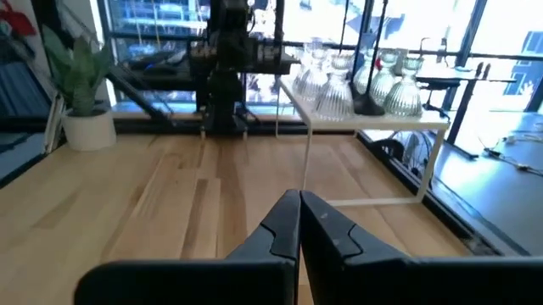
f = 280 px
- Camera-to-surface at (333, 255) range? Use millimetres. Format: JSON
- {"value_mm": 63}
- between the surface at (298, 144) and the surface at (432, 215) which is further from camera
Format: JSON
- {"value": "surface at (298, 144)"}
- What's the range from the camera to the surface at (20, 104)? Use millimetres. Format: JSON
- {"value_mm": 2470}
